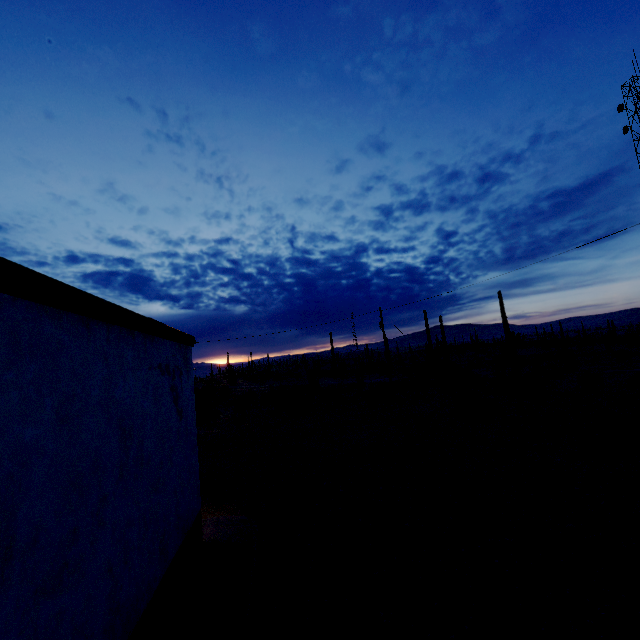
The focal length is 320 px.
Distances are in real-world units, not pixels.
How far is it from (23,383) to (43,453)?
69cm

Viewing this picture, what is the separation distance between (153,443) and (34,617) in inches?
111

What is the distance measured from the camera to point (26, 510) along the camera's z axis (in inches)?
105

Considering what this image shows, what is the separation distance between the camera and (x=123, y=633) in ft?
13.0

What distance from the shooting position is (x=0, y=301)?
2.62 metres

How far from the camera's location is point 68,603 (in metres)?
3.06

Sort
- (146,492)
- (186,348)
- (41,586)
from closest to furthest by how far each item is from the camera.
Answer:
(41,586)
(146,492)
(186,348)

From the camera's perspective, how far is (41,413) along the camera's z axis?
295 cm

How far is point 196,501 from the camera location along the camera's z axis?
758 centimetres

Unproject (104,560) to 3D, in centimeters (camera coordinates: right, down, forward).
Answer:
(-250, 279, 371)

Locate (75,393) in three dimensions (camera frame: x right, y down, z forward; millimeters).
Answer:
(-2650, 797, 3469)

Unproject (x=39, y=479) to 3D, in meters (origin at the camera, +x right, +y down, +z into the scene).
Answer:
(-2.50, 1.42, 2.85)

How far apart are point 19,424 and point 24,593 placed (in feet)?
4.40

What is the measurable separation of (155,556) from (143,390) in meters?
2.62

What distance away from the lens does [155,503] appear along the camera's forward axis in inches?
207

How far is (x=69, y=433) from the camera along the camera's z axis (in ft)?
10.9

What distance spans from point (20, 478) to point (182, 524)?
15.6 ft

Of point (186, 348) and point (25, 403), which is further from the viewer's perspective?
point (186, 348)

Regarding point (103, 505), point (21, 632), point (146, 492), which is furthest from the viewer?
point (146, 492)

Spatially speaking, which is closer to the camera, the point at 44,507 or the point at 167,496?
the point at 44,507

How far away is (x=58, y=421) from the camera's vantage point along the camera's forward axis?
3.16 meters

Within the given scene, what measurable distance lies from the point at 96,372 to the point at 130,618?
10.7 feet

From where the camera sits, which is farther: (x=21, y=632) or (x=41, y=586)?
(x=41, y=586)
